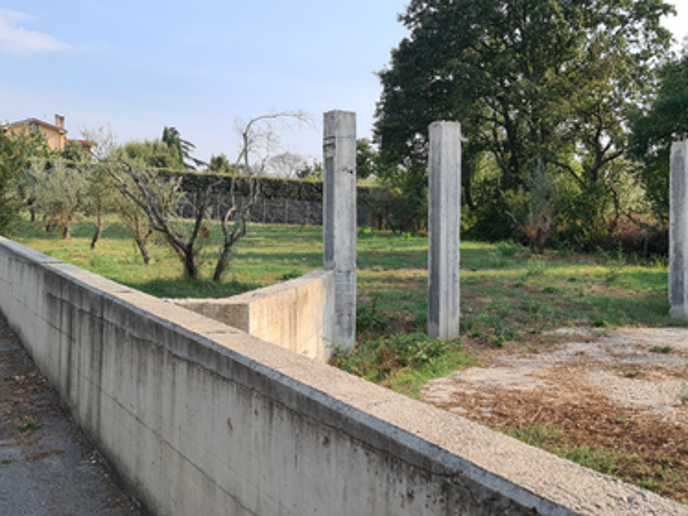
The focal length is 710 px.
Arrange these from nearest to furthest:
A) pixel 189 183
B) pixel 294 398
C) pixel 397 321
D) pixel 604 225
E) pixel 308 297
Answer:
pixel 294 398, pixel 308 297, pixel 397 321, pixel 604 225, pixel 189 183

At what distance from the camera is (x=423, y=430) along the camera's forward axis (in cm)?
217

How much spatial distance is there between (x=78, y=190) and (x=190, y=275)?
11.4 m

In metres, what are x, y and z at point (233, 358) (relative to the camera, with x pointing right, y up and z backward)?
(-0.49, -0.45, -3.25)

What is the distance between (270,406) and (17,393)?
485 cm

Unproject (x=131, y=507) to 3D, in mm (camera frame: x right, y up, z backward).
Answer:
(-1279, -1514, -4412)

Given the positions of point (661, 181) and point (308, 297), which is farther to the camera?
point (661, 181)

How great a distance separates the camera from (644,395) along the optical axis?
6.44 m

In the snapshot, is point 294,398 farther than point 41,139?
No

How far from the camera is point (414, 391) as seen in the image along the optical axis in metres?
6.66

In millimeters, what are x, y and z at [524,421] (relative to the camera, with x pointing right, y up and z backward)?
(1446, -1305, -5605)

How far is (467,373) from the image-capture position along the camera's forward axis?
7.65 meters

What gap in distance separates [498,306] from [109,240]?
15646mm

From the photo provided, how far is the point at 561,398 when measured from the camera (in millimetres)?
6355

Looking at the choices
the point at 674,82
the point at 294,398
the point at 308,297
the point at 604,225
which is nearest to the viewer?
the point at 294,398

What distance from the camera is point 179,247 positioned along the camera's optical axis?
42.1 ft

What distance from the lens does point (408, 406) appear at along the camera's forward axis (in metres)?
2.50

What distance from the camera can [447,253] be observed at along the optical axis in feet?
31.0

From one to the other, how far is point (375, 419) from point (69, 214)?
22743 millimetres

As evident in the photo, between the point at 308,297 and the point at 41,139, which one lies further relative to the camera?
the point at 41,139

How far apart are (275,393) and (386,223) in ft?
123

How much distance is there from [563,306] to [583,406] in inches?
254

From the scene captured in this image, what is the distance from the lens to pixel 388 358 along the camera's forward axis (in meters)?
8.16
